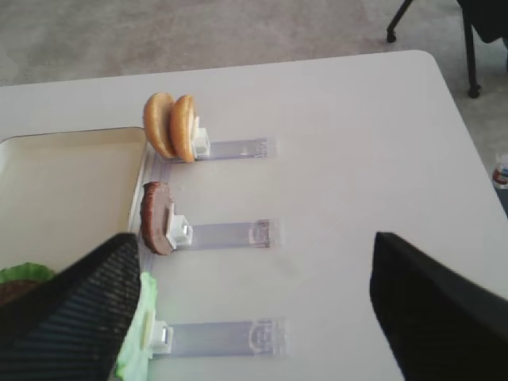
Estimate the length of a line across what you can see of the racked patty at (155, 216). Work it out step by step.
True span ≈ 8.1 cm
Opposite edges: (155, 182), (157, 253)
Span in pixels = √((157 − 155)² + (253 − 182)²) = 71 px
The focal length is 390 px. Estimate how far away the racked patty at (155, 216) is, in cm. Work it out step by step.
Distance from the camera = focal length × true span ÷ span in pixels = 390 × 8.1 ÷ 71 = 44.5 cm
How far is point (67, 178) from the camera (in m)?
0.59
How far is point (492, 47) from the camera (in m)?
1.94
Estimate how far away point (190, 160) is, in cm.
55.4
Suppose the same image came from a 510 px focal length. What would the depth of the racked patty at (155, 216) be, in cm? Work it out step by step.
Distance from the camera = focal length × true span ÷ span in pixels = 510 × 8.1 ÷ 71 = 58.2 cm
